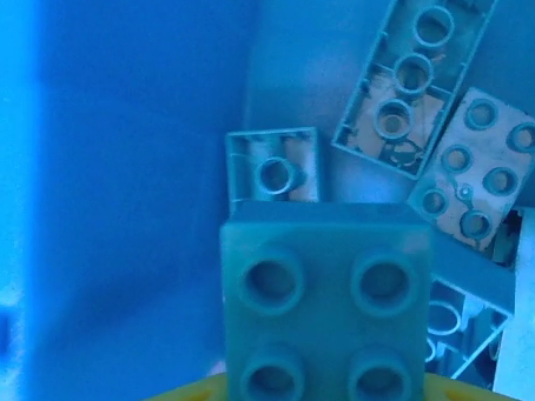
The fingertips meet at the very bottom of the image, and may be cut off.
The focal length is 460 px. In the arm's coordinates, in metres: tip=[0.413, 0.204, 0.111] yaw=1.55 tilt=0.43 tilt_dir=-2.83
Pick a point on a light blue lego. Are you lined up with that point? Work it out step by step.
Light blue lego: pixel (327, 338)
Where the gripper would land: (325, 395)
Offset right in the image: about 0.004 m
Offset up in the image: about 0.018 m
Image right, in the arm's axes = (cos(yaw), sin(yaw)) = (cos(1.55), sin(1.55)) = (0.021, 1.000)
Image up, in the arm's axes = (-sin(yaw), cos(yaw)) = (-1.000, 0.021)
Move = offset right * image right + offset up * image up = 0.004 * (0.021, 1.000) + 0.018 * (-1.000, 0.021) = (-0.018, 0.004) m
Goal = tip + move = (0.413, 0.204) + (-0.018, 0.004) = (0.395, 0.208) m
Distance to move = sqrt((-0.018)^2 + 0.004^2) = 0.018 m
Lined up (within 0.02 m)? 0.018 < 0.02, so yes
